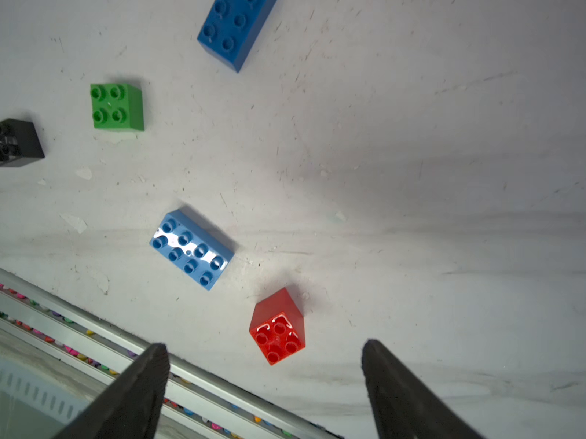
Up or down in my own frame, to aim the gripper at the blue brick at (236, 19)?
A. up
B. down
A
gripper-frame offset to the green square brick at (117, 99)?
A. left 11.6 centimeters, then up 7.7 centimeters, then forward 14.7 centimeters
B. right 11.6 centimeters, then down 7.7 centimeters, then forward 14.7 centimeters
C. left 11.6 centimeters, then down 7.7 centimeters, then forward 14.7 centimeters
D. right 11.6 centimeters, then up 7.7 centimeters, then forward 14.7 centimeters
A
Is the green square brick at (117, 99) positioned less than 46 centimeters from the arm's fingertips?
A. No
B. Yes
B
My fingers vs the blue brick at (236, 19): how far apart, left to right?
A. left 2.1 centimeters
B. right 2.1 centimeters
A
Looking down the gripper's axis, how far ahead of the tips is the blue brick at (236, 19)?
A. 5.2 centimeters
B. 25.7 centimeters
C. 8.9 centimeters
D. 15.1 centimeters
D
